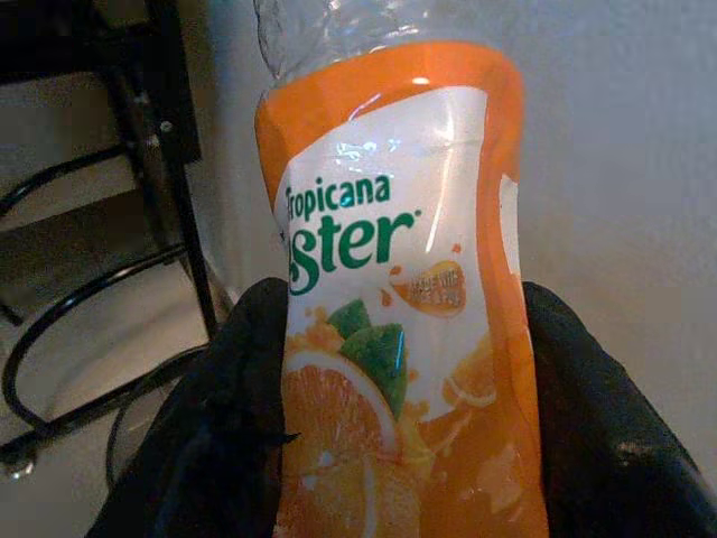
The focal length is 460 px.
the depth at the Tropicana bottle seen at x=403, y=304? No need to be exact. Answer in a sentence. The estimated depth of the Tropicana bottle seen at x=403, y=304 from the camera is 7 centimeters.
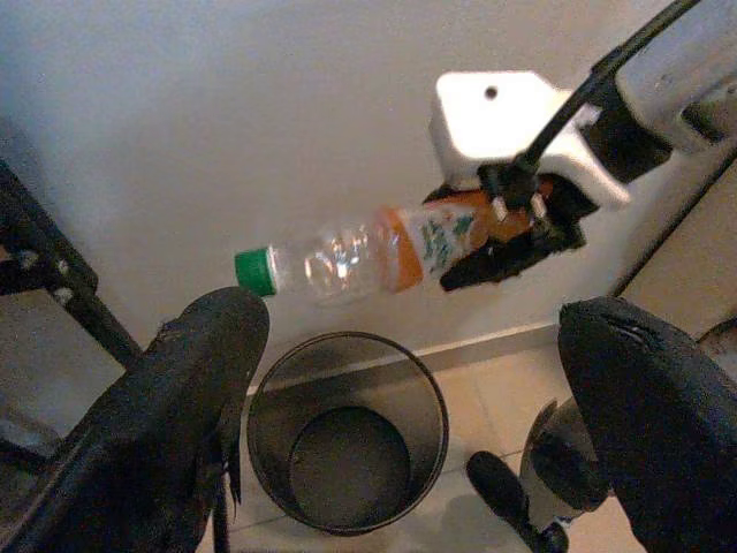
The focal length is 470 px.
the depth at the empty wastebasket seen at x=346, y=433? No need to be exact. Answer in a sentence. The estimated depth of the empty wastebasket seen at x=346, y=433 from the camera is 84 centimeters.
